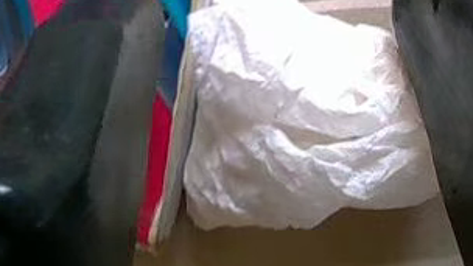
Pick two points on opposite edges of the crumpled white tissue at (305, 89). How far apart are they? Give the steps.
Physical size ≈ 3.6 cm
Edge pixels: (196, 89), (408, 89)
Size in pixels = 408 - 196 = 212 px
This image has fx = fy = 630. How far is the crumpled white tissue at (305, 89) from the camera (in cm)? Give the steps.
Distance from the camera = focal length × physical size / size in pixels = 630 × 3.6 / 212 = 10.7 cm
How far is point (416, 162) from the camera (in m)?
0.098
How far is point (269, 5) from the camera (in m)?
0.115
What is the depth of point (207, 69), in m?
0.109
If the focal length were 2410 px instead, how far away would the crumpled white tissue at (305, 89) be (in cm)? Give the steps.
Distance from the camera = focal length × physical size / size in pixels = 2410 × 3.6 / 212 = 40.9 cm
